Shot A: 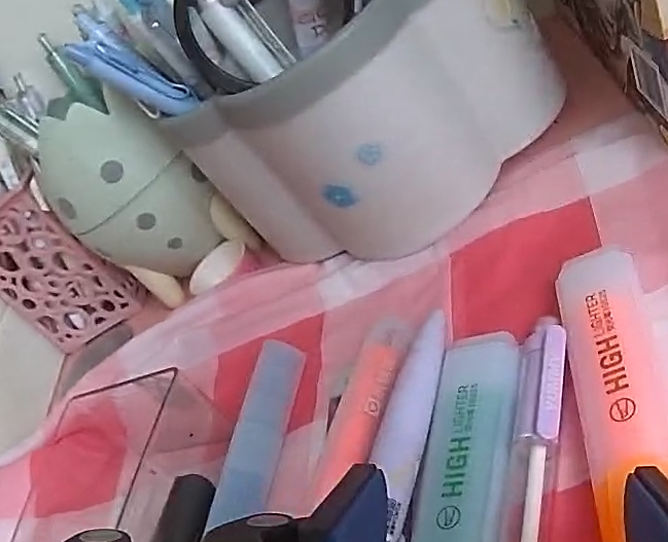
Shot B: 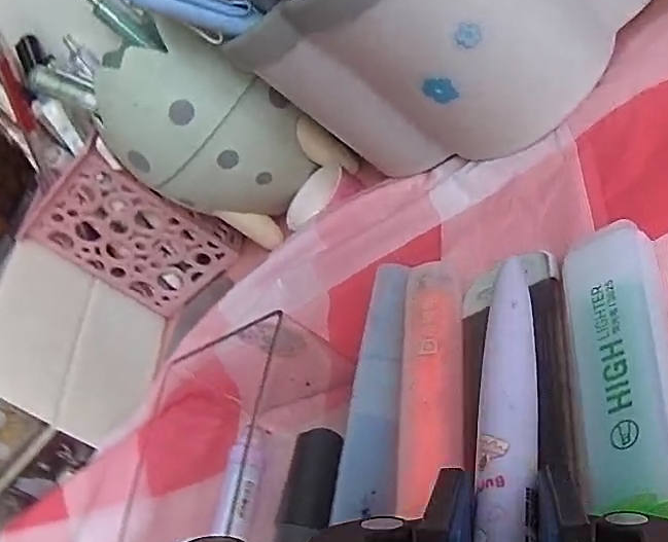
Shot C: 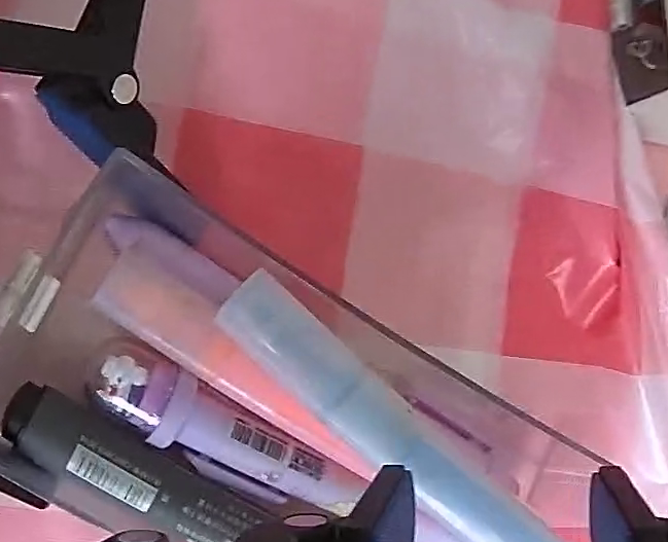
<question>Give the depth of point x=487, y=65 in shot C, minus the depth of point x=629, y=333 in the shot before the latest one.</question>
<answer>2.8 inches</answer>
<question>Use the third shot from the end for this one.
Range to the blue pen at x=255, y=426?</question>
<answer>10.7 inches</answer>
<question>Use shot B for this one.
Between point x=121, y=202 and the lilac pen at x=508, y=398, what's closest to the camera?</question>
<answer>The lilac pen at x=508, y=398</answer>
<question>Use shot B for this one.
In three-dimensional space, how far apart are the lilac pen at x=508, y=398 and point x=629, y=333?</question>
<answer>1.3 inches</answer>
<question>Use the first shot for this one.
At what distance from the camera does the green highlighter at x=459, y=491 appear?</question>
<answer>7.7 inches</answer>
